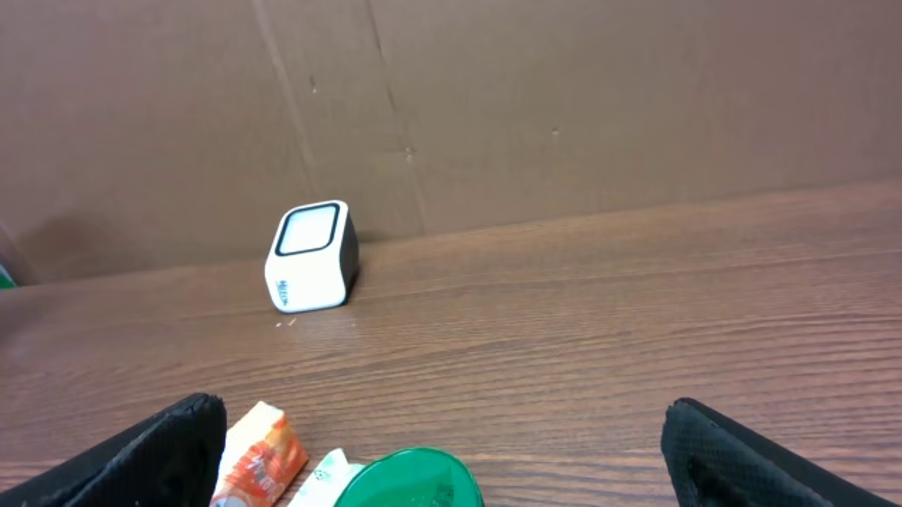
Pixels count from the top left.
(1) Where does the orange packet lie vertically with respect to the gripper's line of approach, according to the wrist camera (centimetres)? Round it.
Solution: 17 cm down
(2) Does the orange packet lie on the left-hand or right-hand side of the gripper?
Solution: Left
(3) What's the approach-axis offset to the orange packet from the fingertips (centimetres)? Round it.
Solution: About 14 cm
